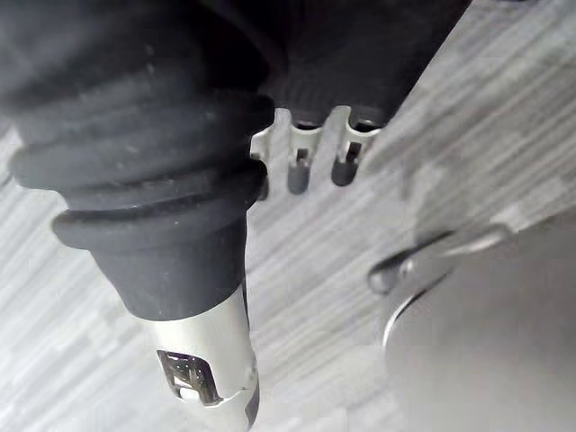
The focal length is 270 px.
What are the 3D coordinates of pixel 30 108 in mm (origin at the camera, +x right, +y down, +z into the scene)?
(-39, -18, 41)

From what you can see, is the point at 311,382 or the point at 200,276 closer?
the point at 200,276

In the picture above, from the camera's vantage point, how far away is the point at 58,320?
29.45 inches

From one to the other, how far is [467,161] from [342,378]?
1.544 feet

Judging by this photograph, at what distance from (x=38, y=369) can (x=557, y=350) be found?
3.622 feet

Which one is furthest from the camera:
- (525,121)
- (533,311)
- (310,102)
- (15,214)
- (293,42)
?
(15,214)

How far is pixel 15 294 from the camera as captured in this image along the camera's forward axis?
80.2cm

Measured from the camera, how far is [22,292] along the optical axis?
795 mm

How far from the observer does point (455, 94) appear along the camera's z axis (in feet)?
1.641

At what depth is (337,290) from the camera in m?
0.543

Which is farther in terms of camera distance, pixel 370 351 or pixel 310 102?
pixel 370 351

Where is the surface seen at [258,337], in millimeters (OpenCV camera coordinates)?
(-49, 240, 587)

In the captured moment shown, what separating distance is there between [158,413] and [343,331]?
0.491 metres

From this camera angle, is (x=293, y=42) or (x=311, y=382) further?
(x=311, y=382)

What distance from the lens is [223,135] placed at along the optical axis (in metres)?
0.047

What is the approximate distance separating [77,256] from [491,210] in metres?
0.958

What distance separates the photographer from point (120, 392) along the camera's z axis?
681mm

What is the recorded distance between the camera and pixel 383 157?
20.83 inches

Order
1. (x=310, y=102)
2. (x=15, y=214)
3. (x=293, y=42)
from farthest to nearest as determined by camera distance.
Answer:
(x=15, y=214), (x=310, y=102), (x=293, y=42)

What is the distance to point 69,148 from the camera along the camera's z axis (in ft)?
0.146

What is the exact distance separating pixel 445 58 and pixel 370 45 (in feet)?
1.961

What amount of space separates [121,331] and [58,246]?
0.313 metres

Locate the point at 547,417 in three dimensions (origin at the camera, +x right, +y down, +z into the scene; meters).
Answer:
(0.115, 0.083, 0.114)
